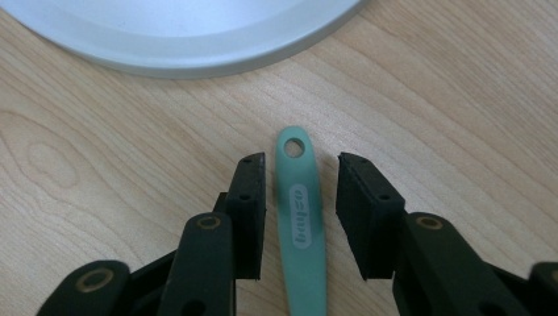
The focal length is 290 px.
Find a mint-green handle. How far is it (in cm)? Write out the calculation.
Pixel: (299, 199)
Endpoints: (278, 224), (321, 219)
Size in pixels = √((321 − 278)² + (224 − 219)²) = 43 px
True size ≈ 1.7 cm
Distance from the camera = focal length × true size ÷ size in pixels = 290 × 1.7 ÷ 43 = 11.5 cm
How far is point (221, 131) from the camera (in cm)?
11.9
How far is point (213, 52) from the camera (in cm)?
10.9
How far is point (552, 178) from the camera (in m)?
0.12
